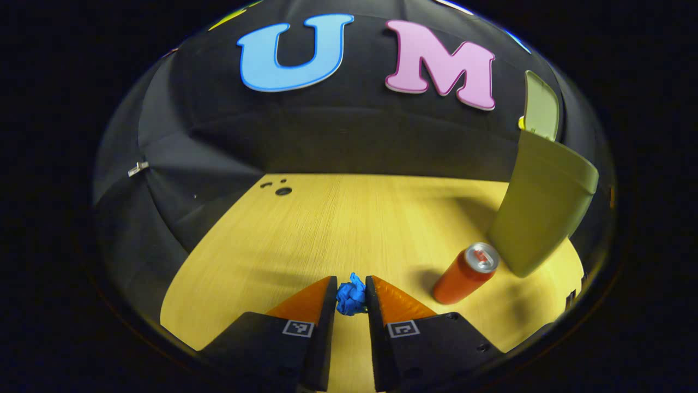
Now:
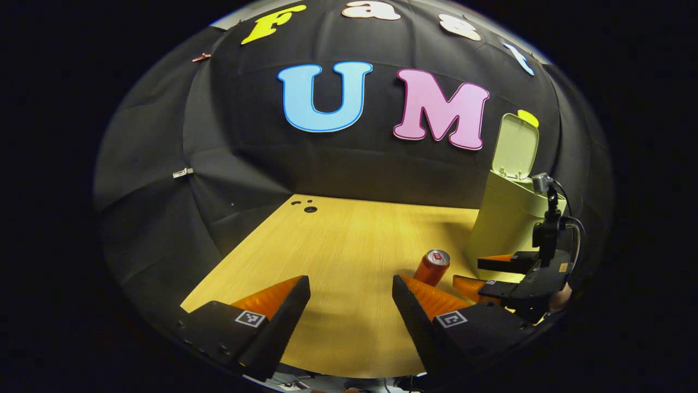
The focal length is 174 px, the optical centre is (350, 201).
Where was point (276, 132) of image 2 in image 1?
[234, 101]
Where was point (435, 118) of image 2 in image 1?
[438, 70]
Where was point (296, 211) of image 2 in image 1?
[265, 195]
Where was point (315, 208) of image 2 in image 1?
[289, 189]
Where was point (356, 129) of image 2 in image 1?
[335, 84]
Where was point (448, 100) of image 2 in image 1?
[451, 53]
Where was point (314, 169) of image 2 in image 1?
[283, 139]
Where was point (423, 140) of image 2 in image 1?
[425, 94]
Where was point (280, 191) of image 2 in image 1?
[248, 173]
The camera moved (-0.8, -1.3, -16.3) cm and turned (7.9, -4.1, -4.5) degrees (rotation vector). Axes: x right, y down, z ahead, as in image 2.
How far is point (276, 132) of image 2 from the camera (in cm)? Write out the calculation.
Match in image 1: (234, 101)
Lens distortion: too large to triangulate
Depth by eye ≈ 58.1 cm
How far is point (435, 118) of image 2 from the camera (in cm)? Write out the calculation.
Match in image 1: (438, 70)
Lens distortion: too large to triangulate
Depth by eye ≈ 49.4 cm
